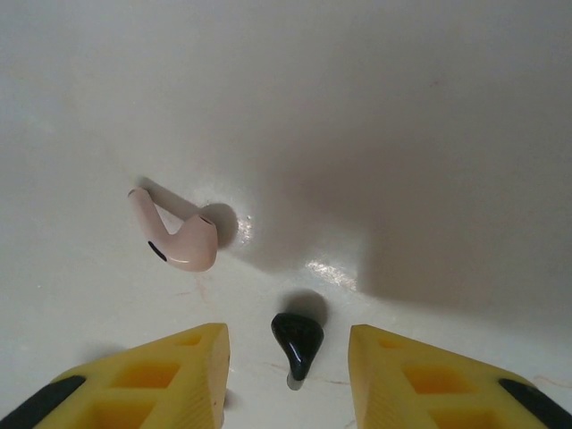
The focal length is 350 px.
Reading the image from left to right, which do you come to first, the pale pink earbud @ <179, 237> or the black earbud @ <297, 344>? the pale pink earbud
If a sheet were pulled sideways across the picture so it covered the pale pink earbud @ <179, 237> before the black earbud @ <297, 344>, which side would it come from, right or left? left
